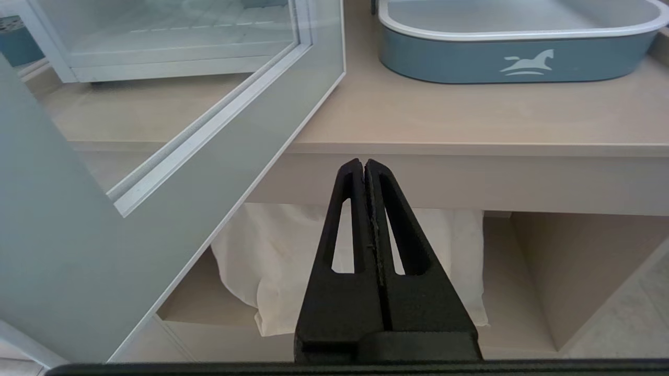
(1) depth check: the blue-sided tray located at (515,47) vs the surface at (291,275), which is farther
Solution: surface at (291,275)
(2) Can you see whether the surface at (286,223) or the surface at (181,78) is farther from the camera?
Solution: surface at (286,223)
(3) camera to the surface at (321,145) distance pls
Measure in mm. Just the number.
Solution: 352
